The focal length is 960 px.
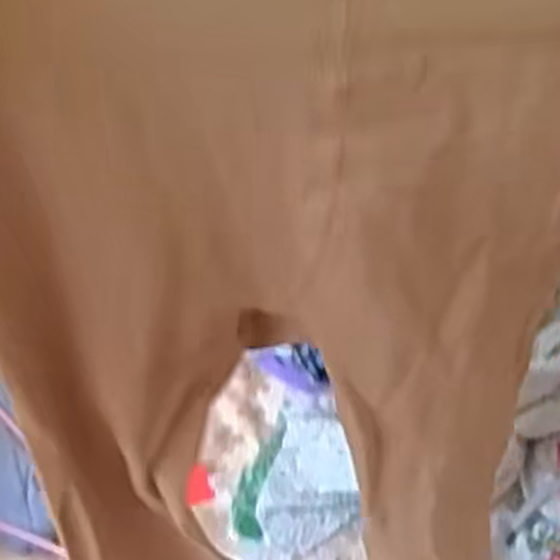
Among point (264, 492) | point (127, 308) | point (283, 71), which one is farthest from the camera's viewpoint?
point (264, 492)

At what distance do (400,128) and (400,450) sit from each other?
0.567 ft

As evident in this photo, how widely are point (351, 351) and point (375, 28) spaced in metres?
0.141

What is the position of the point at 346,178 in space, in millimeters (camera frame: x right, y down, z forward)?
(19, -30, 282)

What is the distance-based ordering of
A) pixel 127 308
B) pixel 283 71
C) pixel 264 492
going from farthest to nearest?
pixel 264 492, pixel 127 308, pixel 283 71

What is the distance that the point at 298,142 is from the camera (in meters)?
0.272

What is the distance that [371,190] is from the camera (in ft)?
0.941

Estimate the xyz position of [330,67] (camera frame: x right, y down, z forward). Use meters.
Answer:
(0.013, -0.057, 0.256)

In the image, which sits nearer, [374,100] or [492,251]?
[374,100]

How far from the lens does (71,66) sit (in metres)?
0.251

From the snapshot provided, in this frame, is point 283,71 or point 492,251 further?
point 492,251

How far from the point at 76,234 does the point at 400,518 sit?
0.717 feet

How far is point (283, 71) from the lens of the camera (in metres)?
0.256

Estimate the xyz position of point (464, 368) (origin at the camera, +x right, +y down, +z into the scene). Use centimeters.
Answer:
(7.2, 3.4, 37.3)

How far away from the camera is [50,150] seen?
267 millimetres

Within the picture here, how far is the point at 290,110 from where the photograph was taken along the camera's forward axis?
0.265m

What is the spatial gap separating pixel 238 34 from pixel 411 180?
73 millimetres

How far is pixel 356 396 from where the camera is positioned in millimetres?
378

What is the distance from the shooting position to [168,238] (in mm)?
301

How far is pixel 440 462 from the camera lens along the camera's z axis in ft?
1.346

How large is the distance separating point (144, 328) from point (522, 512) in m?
0.629

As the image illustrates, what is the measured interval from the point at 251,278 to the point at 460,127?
0.303ft
